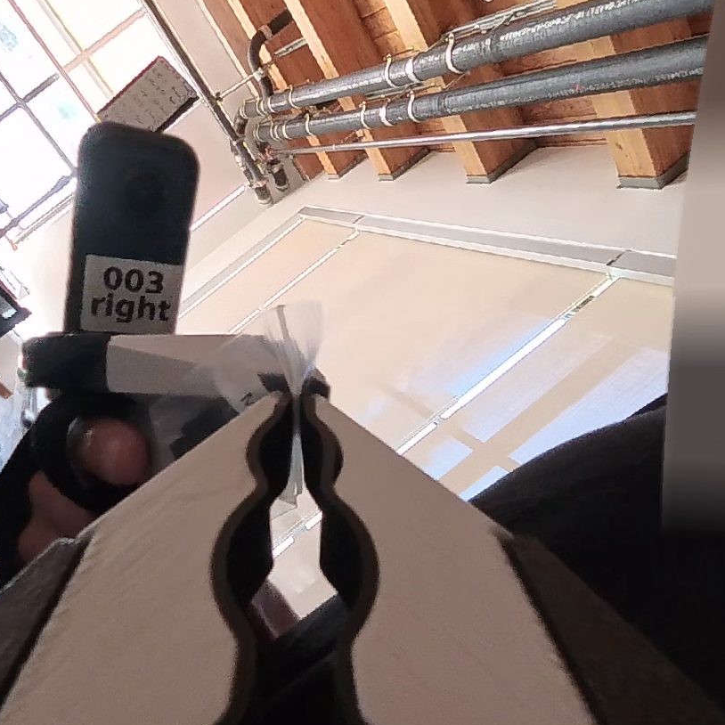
The actual distance between the point at (175, 247) and the point at (349, 644) is close to 240 mm.
By my estimate, the point at (175, 247) is 292 mm from the camera.
The point at (164, 410) sits 186 mm from the camera.
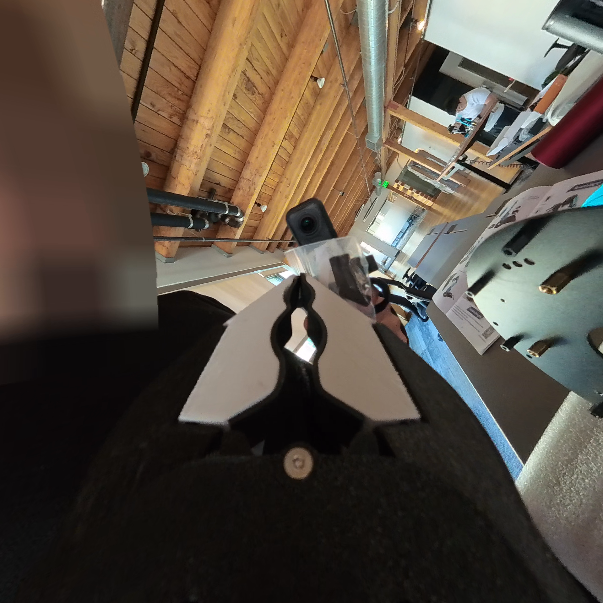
The actual distance between the point at (530, 512) and the point at (372, 479) is close to 238 mm.
By my estimate, the point at (555, 238) is 97 mm from the camera.
The point at (372, 479) sits 49 mm from the camera.
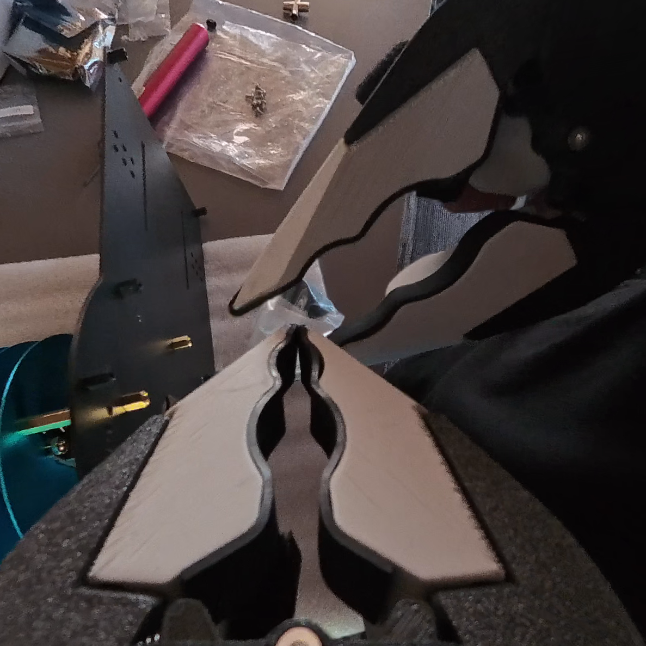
The actual distance between the point at (342, 86) and the point at (441, 236) is close to 1262 mm.
By my estimate, the point at (88, 148) is 377 mm from the camera.
The point at (342, 86) sits 442 mm from the camera.
